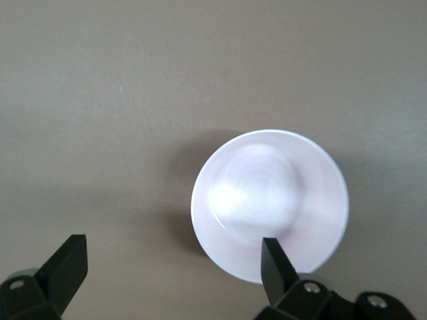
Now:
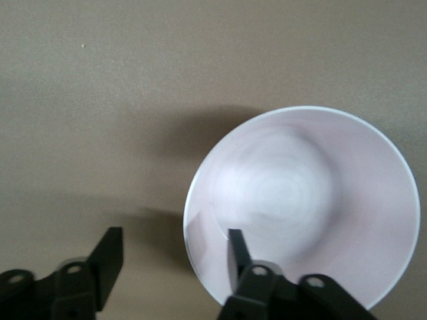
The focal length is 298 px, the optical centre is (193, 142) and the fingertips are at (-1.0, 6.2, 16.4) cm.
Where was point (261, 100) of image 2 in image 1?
[244, 126]
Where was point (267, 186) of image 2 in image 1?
[250, 187]
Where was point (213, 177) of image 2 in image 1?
[211, 181]
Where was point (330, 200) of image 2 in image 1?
[295, 198]
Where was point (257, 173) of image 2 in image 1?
[243, 177]
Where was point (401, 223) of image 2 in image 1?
[336, 217]
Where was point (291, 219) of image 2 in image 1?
[268, 211]
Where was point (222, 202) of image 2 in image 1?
[217, 198]
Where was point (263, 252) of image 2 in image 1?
[248, 234]
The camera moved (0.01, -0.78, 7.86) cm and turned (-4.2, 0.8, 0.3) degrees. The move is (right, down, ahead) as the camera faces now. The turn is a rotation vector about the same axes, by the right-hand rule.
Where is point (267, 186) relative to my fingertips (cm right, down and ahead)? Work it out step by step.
Same point in image 1: (250, 187)
Lens distortion: small
Corrected for the turn = (250, 187) rotated by (4.2, -0.8, -0.3) degrees = (245, 164)
Disparity in x = 245 − 267 = -22 px
Pixels from centre = 245 − 193 = 52 px
Depth = (focal length × move right − pixels from centre × move ahead) / disparity = (298 × 0.01 − 52 × 7.86) / (-22) = (2.98 − 408.72) / (-22) = -405.74 / (-22) = 18.4 cm
Right of the camera = (x − centre x) × depth / focal length = (267 − 193) × 18.4 / 298 = 4.6 cm
Down from the camera = (y − centre y) × depth / focal length = (186 − 142) × 18.4 / 298 = 2.7 cm
From the fingertips = (right, down, depth) − fingertips = (4.6, 2.7, 18.4) − (-1.0, 6.2, 16.4) = (5.6, -3.5, 2.0) cm
Between the fingers? no
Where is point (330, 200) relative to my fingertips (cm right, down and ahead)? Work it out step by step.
Same point in image 1: (295, 198)
Lens distortion: small
Corrected for the turn = (295, 198) rotated by (4.2, -0.8, -0.3) degrees = (290, 175)
Disparity in x = 290 − 330 = -40 px
Pixels from centre = 290 − 193 = 97 px
Depth = (focal length × move right − pixels from centre × move ahead) / disparity = (298 × 0.01 − 97 × 7.86) / (-40) = (2.98 − 762.42) / (-40) = -759.44 / (-40) = 19.0 cm
Right of the camera = (x − centre x) × depth / focal length = (330 − 193) × 19.0 / 298 = 8.7 cm
Down from the camera = (y − centre y) × depth / focal length = (200 − 142) × 19.0 / 298 = 3.7 cm
From the fingertips = (right, down, depth) − fingertips = (8.7, 3.7, 19.0) − (-1.0, 6.2, 16.4) = (9.7, -2.5, 2.6) cm
Between the fingers? no
